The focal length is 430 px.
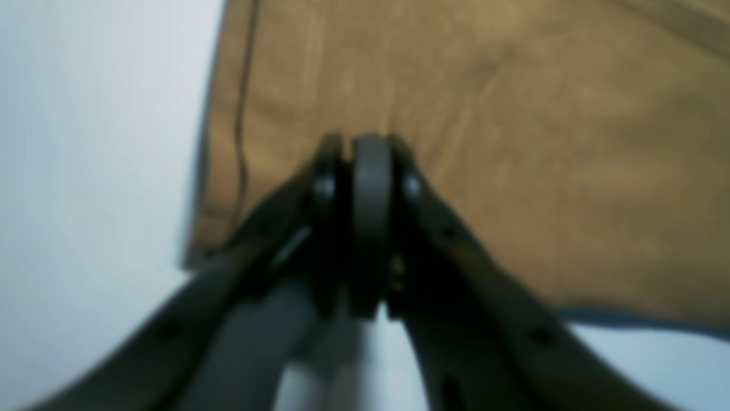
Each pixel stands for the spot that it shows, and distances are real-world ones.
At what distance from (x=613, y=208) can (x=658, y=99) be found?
53 mm

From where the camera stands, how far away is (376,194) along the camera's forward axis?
0.308 feet

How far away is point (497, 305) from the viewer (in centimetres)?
6.7

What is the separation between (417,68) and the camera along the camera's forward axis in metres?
0.15

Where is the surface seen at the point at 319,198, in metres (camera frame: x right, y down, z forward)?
(-0.010, -0.001, 0.094)

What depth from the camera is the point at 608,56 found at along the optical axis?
0.18m

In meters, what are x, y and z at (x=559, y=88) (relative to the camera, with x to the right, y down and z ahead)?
(0.076, -0.046, 0.170)

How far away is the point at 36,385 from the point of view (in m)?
0.11

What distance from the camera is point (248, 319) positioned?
0.238 feet

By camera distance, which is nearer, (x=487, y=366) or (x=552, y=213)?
(x=487, y=366)

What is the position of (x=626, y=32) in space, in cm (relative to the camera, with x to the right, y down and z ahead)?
(10.9, -7.2, 18.1)

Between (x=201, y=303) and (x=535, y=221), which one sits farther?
(x=535, y=221)

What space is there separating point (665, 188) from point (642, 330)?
0.191ft

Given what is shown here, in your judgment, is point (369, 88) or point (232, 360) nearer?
point (232, 360)

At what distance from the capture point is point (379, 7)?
15.2 centimetres

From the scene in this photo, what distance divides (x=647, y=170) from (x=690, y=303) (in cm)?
5.6

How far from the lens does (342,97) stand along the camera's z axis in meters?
0.15

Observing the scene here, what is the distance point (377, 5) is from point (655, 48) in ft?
0.40

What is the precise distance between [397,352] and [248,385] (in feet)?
0.24

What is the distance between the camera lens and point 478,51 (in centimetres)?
16.1

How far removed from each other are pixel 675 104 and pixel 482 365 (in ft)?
0.57
